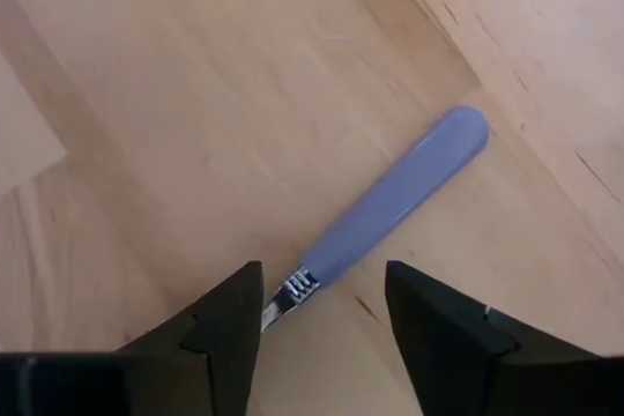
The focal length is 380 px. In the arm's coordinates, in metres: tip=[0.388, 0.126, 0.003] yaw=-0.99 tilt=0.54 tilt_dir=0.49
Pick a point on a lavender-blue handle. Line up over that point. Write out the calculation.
Lavender-blue handle: pixel (454, 140)
Going straight down, the gripper lands at: (323, 274)
Gap right in the image ≈ 0.047 m
Gap up in the image ≈ 0.047 m
Image right, in the arm's axes = (cos(yaw), sin(yaw)) = (cos(-0.99), sin(-0.99)) = (0.549, -0.836)
Image up, in the arm's axes = (-sin(yaw), cos(yaw)) = (0.836, 0.549)
Move = gap right · image right + gap up · image up = 0.047 · (0.549, -0.836) + 0.047 · (0.836, 0.549) = (0.065, -0.013) m
Goal = tip + move = (0.388, 0.126) + (0.065, -0.013) = (0.453, 0.113) m
Length of the move = √(0.065² + (-0.013)²) = 0.066 m
Lined up before moving (within 0.02 m)? 0.066 ≥ 0.02, so no
